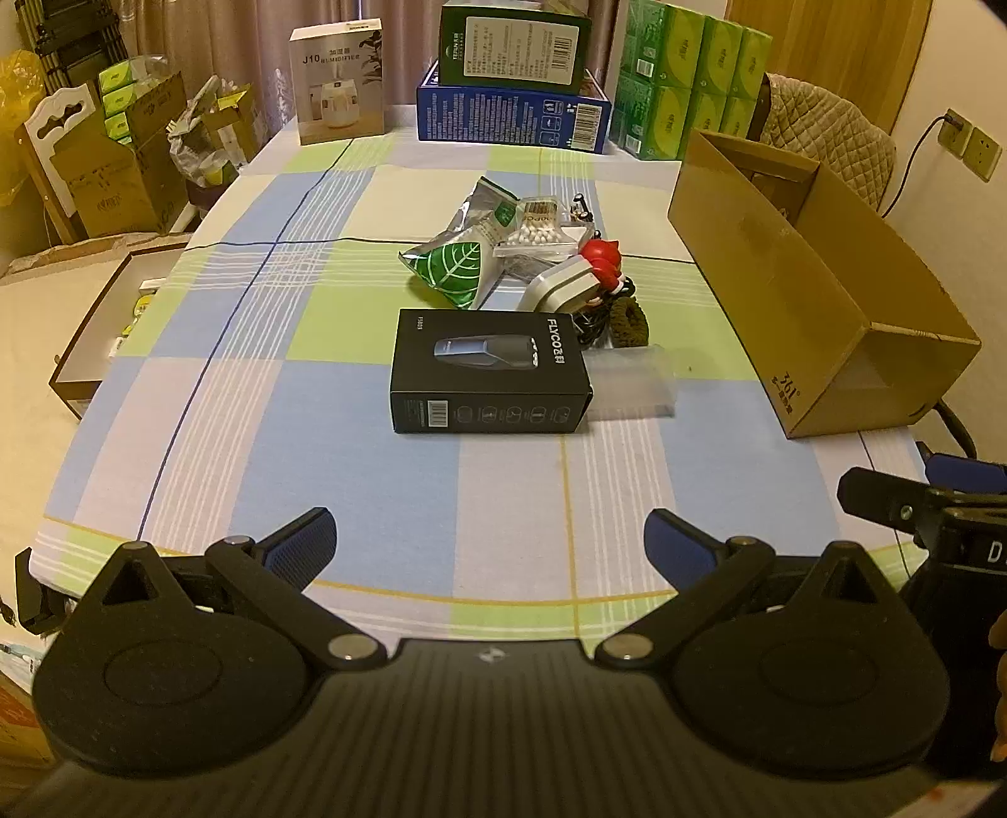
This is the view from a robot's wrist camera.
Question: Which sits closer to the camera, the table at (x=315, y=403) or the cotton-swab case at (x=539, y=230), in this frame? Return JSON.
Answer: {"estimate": "table"}

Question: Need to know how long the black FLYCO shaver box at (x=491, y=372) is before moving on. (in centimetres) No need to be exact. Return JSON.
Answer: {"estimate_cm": 13}

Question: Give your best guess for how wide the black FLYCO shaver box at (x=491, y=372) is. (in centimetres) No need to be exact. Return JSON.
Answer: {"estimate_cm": 8}

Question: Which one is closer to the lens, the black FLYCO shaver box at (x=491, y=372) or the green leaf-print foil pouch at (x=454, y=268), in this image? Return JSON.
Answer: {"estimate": "black FLYCO shaver box"}

